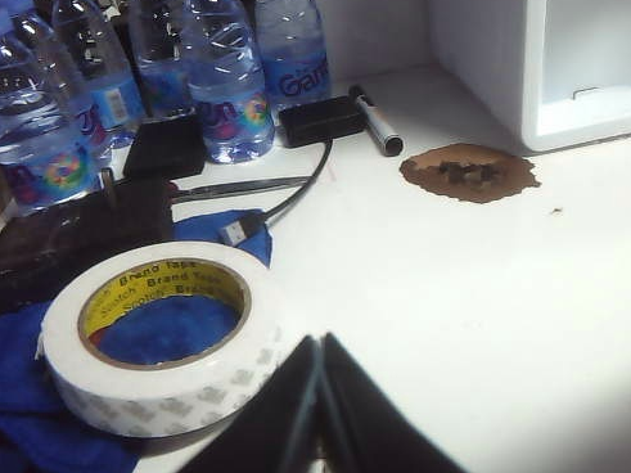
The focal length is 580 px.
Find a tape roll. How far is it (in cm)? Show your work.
Location: (170, 399)
Edges: (54, 376), (280, 301)
Size in pixels = √((280 − 54)² + (376 − 301)²) = 238 px
True size ≈ 11.0 cm
Distance = focal length × true size ÷ size in pixels = 580 × 11.0 ÷ 238 = 26.8 cm
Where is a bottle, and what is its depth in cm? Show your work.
Location: (224, 68)
Edges: (186, 68), (257, 54)
Size in pixels = √((257 − 186)² + (68 − 54)²) = 72 px
True size ≈ 6.0 cm
Distance = focal length × true size ÷ size in pixels = 580 × 6.0 ÷ 72 = 48.3 cm
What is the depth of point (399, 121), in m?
0.55
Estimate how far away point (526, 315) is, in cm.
31.9
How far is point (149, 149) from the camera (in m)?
0.54
